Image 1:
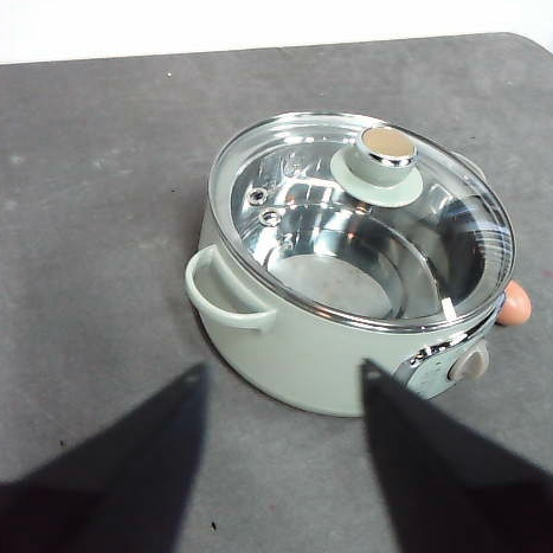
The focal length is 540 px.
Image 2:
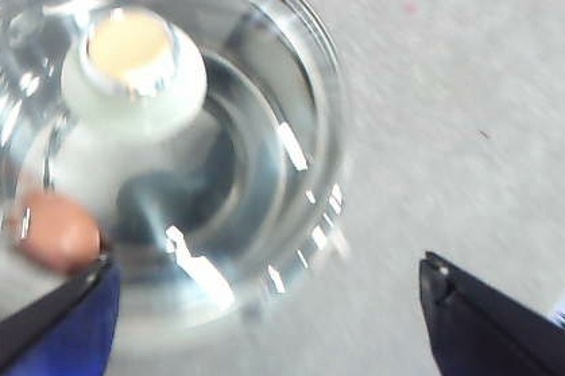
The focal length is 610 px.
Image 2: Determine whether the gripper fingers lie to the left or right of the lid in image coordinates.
Right

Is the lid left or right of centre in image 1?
Right

